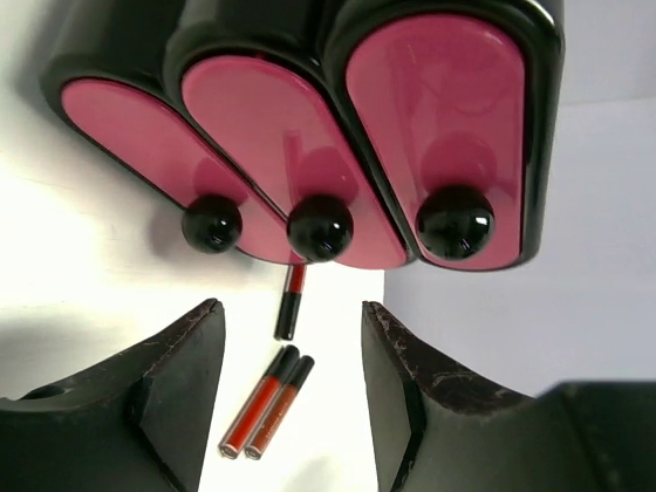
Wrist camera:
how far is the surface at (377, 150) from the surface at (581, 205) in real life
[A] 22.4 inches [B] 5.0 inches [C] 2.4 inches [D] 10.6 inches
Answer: A
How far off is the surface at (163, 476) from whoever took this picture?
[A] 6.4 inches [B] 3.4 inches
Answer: B
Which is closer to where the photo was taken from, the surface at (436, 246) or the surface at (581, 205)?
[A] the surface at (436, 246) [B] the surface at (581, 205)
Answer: A
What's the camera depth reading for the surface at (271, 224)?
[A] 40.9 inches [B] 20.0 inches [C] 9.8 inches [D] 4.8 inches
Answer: C
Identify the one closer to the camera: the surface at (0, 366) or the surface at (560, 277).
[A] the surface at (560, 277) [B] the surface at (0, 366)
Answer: B
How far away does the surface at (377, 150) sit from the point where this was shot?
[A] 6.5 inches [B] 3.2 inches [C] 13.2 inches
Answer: A
